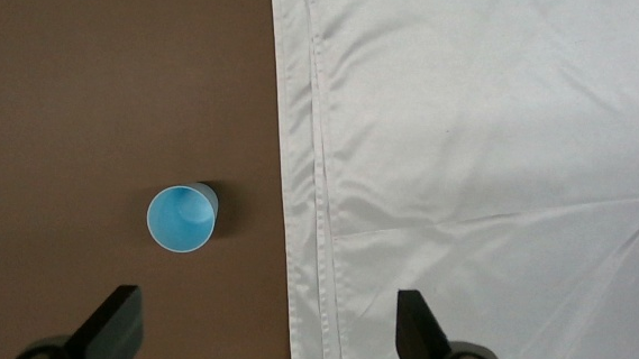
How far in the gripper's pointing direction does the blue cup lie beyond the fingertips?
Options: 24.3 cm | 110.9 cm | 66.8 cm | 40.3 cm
40.3 cm

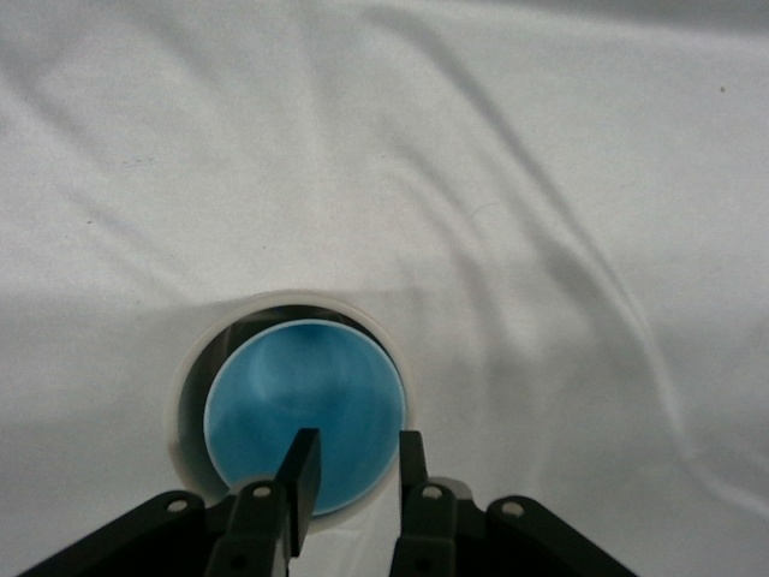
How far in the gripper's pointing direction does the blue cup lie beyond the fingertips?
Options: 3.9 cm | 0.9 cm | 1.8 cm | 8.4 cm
8.4 cm

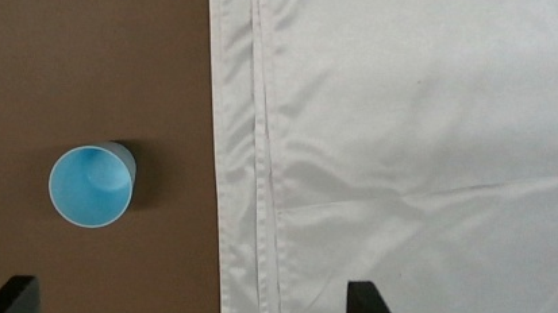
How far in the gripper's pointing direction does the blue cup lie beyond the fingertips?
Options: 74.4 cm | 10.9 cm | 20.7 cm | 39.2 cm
39.2 cm

